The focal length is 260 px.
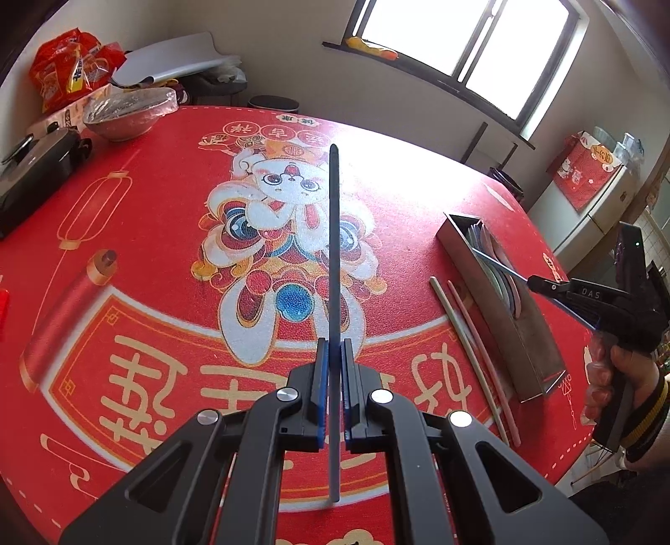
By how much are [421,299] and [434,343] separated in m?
0.053

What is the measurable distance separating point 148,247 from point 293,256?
15.6 centimetres

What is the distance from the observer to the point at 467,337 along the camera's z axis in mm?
261

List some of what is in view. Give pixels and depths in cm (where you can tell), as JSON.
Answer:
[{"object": "blue chopstick", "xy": [333, 234]}, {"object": "black case", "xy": [33, 167]}, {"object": "window", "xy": [468, 45]}, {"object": "box", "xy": [532, 335], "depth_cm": 28.1}, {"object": "covered bowl", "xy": [122, 112]}]

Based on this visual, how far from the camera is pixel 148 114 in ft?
0.935

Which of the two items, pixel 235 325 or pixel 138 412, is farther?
pixel 235 325

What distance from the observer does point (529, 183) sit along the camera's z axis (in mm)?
1517

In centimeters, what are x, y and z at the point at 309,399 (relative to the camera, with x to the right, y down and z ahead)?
(-0.8, 3.8, 7.6)

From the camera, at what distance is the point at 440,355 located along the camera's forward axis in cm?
23.7

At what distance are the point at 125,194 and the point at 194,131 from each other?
0.208m

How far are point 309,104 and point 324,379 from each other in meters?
1.343

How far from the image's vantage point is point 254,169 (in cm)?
33.5

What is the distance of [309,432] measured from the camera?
0.211 feet

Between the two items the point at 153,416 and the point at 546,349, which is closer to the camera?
the point at 153,416

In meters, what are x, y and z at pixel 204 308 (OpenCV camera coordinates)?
(-0.109, 0.025, 0.198)

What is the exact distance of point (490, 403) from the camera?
0.697 ft

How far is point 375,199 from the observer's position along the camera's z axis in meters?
0.371

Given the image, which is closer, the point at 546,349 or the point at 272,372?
the point at 272,372
